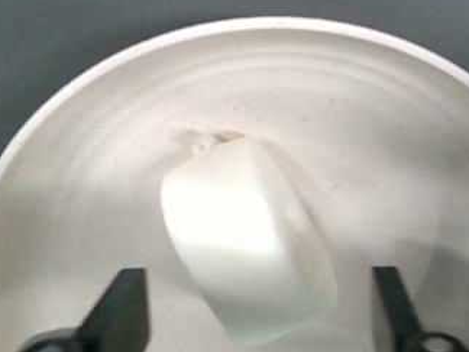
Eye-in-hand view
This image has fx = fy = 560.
[INFO] estimated width of the small white bun: 0.041 m
[INFO] range to the small white bun: 0.165 m
